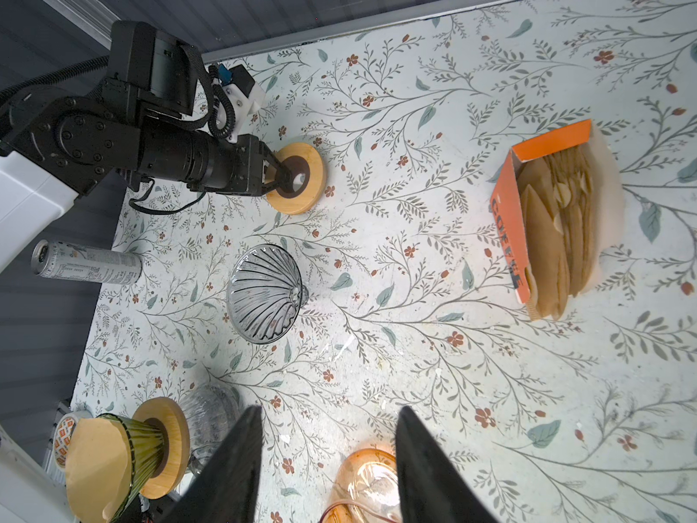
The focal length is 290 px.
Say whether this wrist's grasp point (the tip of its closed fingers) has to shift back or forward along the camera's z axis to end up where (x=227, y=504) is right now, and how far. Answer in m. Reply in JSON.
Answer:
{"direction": "back", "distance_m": 0.034}

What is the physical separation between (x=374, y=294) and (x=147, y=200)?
0.519 meters

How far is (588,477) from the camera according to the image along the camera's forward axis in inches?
11.06

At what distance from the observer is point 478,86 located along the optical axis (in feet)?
1.203

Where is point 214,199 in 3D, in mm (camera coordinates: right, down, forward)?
(-241, -104, 507)

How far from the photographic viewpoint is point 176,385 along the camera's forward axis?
1.565 ft

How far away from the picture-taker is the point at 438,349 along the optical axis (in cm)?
34.1

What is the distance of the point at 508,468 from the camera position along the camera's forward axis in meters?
0.302

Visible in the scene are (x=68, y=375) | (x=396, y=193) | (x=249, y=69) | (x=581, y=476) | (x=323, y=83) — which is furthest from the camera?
(x=68, y=375)

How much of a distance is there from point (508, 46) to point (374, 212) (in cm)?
24.3

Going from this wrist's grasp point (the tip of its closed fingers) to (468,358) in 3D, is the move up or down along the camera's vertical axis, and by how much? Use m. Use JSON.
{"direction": "down", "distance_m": 0.049}

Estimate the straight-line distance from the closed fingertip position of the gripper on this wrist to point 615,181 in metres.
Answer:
0.253

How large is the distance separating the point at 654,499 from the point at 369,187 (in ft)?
1.256

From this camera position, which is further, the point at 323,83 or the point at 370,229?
the point at 323,83

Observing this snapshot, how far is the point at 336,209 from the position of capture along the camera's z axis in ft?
1.361

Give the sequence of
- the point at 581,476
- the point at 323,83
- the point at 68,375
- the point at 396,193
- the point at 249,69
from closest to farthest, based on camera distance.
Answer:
the point at 581,476, the point at 396,193, the point at 323,83, the point at 249,69, the point at 68,375

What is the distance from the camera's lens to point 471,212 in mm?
349

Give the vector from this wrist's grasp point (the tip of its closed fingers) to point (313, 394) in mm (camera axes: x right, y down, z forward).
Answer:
(-40, 115, 292)

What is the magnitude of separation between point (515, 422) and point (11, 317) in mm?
817

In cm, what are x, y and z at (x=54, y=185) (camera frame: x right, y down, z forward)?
(-23.2, -5.6, 21.4)

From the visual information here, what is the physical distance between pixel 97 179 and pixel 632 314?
1.606 ft

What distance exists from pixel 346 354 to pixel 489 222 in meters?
0.226

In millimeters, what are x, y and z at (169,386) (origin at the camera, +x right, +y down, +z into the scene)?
(-306, 199, 483)

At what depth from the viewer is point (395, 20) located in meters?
0.432

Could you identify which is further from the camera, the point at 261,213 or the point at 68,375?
the point at 68,375

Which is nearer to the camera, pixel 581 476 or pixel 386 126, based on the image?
pixel 581 476

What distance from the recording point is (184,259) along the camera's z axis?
514mm
